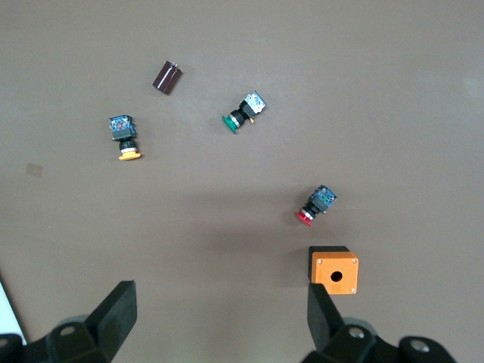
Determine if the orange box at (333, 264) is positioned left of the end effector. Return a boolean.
False
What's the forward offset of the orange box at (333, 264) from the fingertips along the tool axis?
35.3 cm or so.
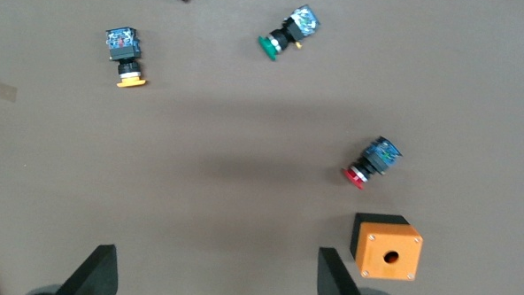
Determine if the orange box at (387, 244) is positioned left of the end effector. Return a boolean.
False
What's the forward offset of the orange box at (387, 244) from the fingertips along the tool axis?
29.9 cm or so.
